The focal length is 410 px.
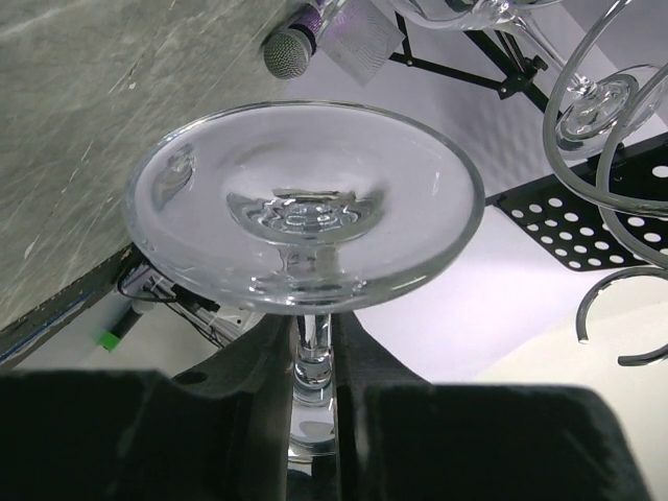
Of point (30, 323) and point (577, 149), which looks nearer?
point (577, 149)

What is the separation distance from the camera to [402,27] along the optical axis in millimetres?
616

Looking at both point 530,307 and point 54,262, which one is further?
point 530,307

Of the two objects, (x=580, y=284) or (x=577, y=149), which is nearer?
(x=577, y=149)

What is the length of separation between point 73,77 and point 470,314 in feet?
3.186

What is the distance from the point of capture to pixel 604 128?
231 mm

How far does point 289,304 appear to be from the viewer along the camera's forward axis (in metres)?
0.106

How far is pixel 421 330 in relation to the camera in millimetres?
1048

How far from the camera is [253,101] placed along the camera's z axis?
0.619 meters

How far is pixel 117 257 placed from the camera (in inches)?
21.29

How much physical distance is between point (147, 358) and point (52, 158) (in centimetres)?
104.4

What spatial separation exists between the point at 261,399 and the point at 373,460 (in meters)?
0.041

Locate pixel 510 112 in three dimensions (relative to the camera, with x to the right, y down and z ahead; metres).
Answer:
(0.364, -0.288, 0.830)

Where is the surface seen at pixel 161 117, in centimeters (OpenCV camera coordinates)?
(-14.1, -11.2, 33.4)

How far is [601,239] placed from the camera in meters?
0.729

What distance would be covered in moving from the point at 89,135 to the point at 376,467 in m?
0.282

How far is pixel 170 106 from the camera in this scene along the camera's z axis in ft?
1.103
